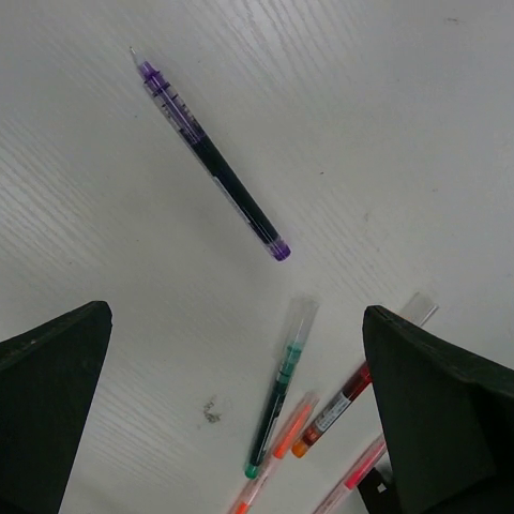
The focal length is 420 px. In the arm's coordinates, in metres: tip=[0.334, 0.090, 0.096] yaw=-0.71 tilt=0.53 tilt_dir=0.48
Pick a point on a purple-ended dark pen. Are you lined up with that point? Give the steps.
Purple-ended dark pen: pixel (164, 95)
Spot straight below the gripper: (208, 238)
Gap right in the picture ≈ -0.018 m
Gap up in the picture ≈ 0.070 m
Picture right, in the arm's axes = (cos(yaw), sin(yaw)) = (cos(-0.71), sin(-0.71)) = (0.758, -0.652)
Picture up, in the arm's axes = (-sin(yaw), cos(yaw)) = (0.652, 0.758)
Move = gap right × picture right + gap up × picture up = -0.018 × (0.758, -0.652) + 0.070 × (0.652, 0.758) = (0.032, 0.065) m
Target = tip + move = (0.334, 0.090) + (0.032, 0.065) = (0.366, 0.155) m
Distance to move = √(0.032² + 0.065²) = 0.072 m
Lined up (within 0.02 m)? 0.072 ≥ 0.02, so no
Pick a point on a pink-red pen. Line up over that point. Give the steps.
Pink-red pen: pixel (376, 450)
Spot straight below the gripper: (208, 238)
Gap right in the picture ≈ 0.118 m
Gap up in the picture ≈ -0.174 m
Picture right, in the arm's axes = (cos(yaw), sin(yaw)) = (cos(-0.71), sin(-0.71)) = (0.758, -0.652)
Picture up, in the arm's axes = (-sin(yaw), cos(yaw)) = (0.652, 0.758)
Move = gap right × picture right + gap up × picture up = 0.118 × (0.758, -0.652) + (-0.174) × (0.652, 0.758) = (-0.024, -0.209) m
Target = tip + move = (0.334, 0.090) + (-0.024, -0.209) = (0.310, -0.119) m
Distance to move = √((-0.024)² + (-0.209)²) = 0.210 m
Lined up before moving (within 0.02 m)? 0.210 ≥ 0.02, so no
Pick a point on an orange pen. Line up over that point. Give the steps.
Orange pen: pixel (302, 412)
Spot straight below the gripper: (208, 238)
Gap right in the picture ≈ 0.058 m
Gap up in the picture ≈ -0.128 m
Picture right, in the arm's axes = (cos(yaw), sin(yaw)) = (cos(-0.71), sin(-0.71)) = (0.758, -0.652)
Picture up, in the arm's axes = (-sin(yaw), cos(yaw)) = (0.652, 0.758)
Move = gap right × picture right + gap up × picture up = 0.058 × (0.758, -0.652) + (-0.128) × (0.652, 0.758) = (-0.039, -0.135) m
Target = tip + move = (0.334, 0.090) + (-0.039, -0.135) = (0.295, -0.045) m
Distance to move = √((-0.039)² + (-0.135)²) = 0.141 m
Lined up before moving (within 0.02 m)? 0.141 ≥ 0.02, so no
